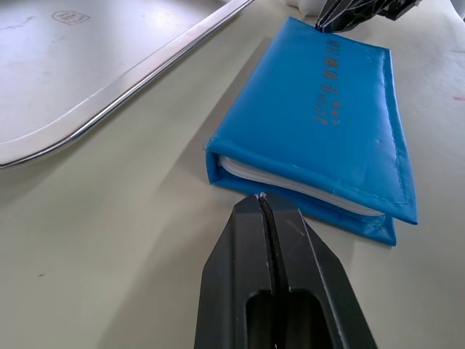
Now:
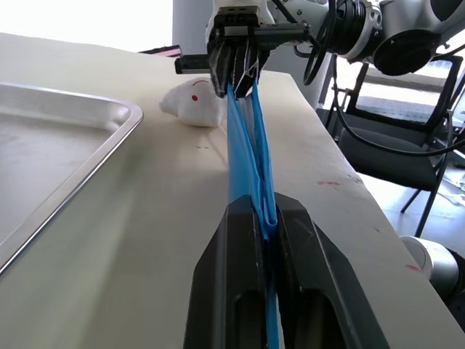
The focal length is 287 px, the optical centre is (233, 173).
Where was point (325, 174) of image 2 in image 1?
[462, 92]
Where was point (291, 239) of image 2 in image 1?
on the gripper
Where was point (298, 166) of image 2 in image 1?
[428, 77]
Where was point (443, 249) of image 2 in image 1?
out of view
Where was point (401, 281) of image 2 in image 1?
out of view
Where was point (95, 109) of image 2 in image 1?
out of view
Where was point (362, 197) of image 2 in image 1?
out of view
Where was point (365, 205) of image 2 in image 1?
out of view
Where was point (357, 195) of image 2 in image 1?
out of view
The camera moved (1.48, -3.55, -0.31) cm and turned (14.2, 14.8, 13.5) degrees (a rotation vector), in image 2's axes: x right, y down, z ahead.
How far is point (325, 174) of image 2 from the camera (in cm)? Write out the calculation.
In image 1: (462, 92)
Lens distortion: small
Corrected for the turn = (462, 92) rotated by (-14.2, -14.8, -13.5) degrees = (340, 137)
Shift in y = 137 − 174 = -37 px
Pixels from centre = 137 − 173 = -36 px
Depth = (focal length × move down − pixels from centre × move ahead) / shift = (287 × (-3.55) − (-36) × (-0.31)) / (-37) = (-1018.85 − 11.16) / (-37) = -1030.01 / (-37) = 27.8 cm
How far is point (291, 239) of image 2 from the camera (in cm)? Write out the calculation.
In image 1: it moves with the camera, so can't triangulate
Estimated depth ≈ 6.7 cm
